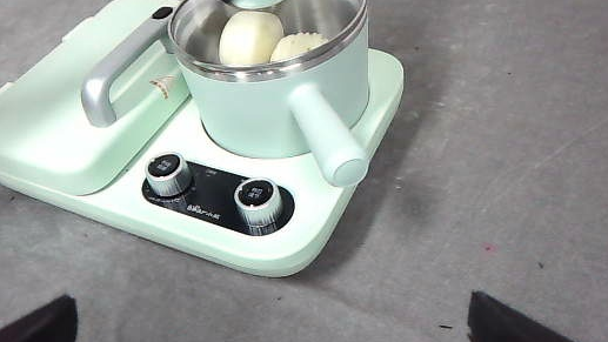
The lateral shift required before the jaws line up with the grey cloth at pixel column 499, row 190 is 187 millimeters to the right.
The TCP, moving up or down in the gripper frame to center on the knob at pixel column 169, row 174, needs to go 71 millimeters down.
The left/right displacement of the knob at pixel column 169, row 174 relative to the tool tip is 80 millimeters to the left.
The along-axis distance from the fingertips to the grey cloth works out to 301 millimeters.
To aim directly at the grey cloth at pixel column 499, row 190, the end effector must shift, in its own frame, down.
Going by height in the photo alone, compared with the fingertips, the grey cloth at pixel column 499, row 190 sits higher.
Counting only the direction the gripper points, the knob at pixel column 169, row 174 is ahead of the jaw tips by 285 millimeters.
